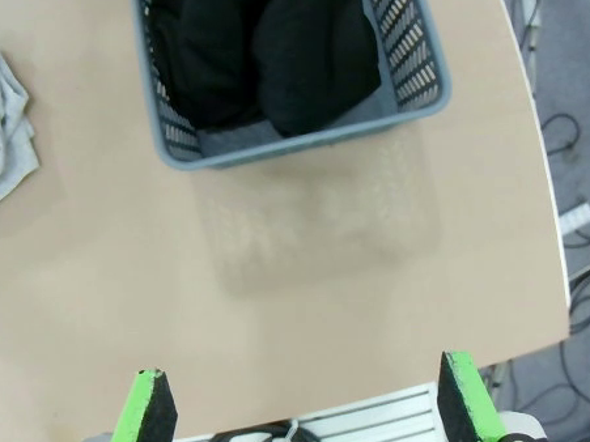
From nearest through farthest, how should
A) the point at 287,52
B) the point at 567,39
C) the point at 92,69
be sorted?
the point at 287,52 → the point at 92,69 → the point at 567,39

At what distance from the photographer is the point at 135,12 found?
33.2cm

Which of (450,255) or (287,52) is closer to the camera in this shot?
(287,52)

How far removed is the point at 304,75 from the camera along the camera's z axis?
33.0 centimetres

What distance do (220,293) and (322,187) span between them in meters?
0.144

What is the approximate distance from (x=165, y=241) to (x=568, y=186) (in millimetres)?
1332

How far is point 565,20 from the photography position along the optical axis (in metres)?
1.324

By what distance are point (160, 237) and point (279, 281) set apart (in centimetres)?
12.7

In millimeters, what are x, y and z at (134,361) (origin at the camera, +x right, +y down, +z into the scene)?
(-170, 144, 466)

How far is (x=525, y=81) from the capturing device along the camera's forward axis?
0.456m

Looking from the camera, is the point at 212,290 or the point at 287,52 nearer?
the point at 287,52

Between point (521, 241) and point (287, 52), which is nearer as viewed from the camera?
point (287, 52)

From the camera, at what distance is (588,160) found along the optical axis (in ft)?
4.386

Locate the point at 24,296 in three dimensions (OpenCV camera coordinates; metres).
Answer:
(-0.300, 0.078, 0.464)

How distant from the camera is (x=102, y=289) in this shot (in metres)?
0.464

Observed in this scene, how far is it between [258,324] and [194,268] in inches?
3.32

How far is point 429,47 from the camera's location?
34.3cm

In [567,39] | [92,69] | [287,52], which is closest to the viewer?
[287,52]

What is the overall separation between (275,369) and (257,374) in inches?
0.77

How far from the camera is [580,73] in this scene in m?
1.330

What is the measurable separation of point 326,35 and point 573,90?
1.371 metres

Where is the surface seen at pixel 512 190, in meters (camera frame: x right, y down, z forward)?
(0.225, -0.034, 0.462)

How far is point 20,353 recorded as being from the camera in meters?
0.465
